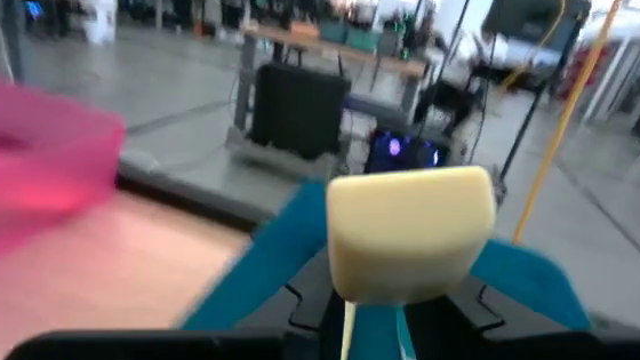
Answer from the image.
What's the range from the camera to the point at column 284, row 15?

235 cm

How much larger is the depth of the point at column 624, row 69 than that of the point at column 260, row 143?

223 cm

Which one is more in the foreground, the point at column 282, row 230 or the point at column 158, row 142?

the point at column 282, row 230

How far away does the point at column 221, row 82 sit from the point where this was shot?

404 cm

